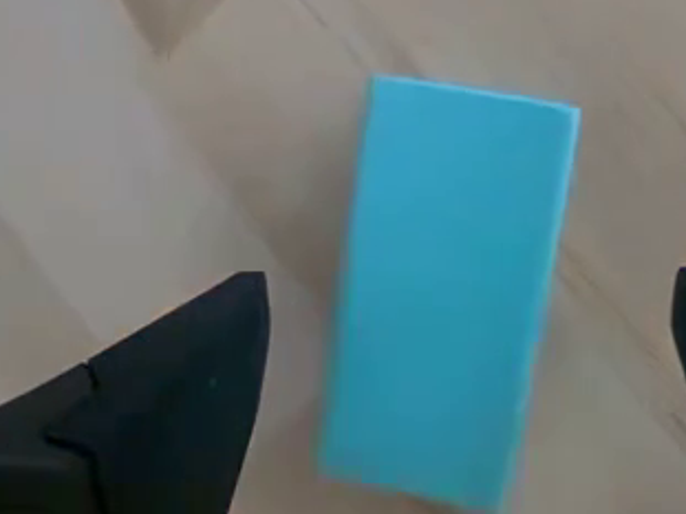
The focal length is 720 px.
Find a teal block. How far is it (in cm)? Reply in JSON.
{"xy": [446, 285], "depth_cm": 10.0}
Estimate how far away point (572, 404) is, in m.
0.131
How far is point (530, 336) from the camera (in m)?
0.099
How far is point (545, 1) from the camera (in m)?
0.125
